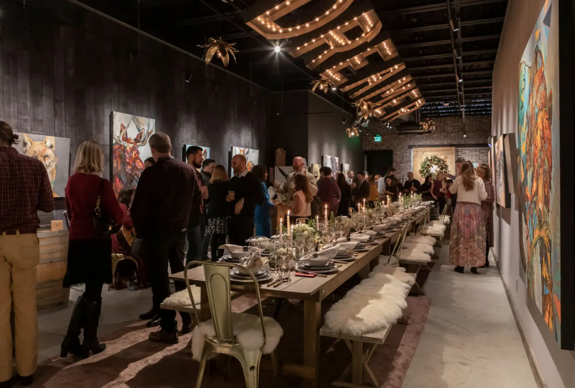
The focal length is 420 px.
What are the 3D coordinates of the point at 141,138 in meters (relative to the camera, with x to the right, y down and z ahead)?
(-2.51, -0.95, 7.28)

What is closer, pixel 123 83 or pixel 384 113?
pixel 123 83

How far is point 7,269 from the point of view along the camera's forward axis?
2.94 meters

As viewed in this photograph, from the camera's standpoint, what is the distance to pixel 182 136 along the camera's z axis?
8438 millimetres

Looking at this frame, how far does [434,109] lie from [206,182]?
14250 mm

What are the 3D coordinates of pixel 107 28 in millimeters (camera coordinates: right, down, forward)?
(-2804, -2579, 6629)

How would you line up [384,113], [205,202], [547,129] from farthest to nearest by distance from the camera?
[384,113] > [205,202] > [547,129]

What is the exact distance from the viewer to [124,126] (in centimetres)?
693

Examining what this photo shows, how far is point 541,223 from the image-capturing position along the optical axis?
2311 mm

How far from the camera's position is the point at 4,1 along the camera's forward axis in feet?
16.9

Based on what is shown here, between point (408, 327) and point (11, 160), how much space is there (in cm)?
369

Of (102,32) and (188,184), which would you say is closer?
(188,184)

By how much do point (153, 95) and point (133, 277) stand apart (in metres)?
3.49

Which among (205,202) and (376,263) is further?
(205,202)

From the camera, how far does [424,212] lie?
792 centimetres

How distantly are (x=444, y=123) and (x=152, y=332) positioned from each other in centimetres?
1749

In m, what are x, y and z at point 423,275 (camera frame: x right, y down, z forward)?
(2.07, 1.24, 6.44)

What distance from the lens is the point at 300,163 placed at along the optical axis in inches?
257

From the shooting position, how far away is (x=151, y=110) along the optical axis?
7609 mm

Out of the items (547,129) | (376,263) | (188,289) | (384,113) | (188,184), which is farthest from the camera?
(384,113)

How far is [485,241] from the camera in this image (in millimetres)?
6508

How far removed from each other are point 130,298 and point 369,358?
331 centimetres

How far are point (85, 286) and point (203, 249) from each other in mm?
2721
